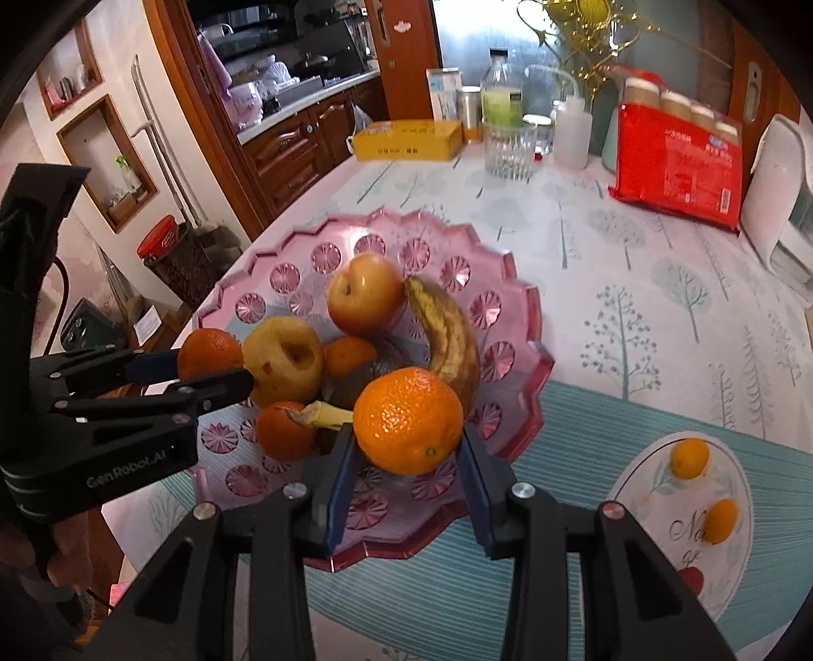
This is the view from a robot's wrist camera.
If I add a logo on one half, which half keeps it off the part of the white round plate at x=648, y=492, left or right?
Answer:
Left.
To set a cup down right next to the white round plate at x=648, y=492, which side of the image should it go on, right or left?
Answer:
Right.
